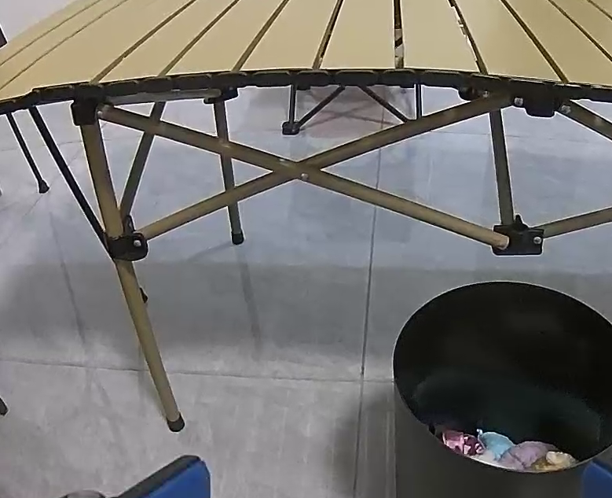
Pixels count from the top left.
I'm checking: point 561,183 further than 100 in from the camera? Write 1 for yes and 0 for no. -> 0
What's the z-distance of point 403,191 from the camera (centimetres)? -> 119 cm
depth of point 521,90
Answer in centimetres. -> 38 cm
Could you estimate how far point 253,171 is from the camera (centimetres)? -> 129 cm
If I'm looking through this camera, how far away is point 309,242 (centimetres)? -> 107 cm
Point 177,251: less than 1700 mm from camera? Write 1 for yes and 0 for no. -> 1
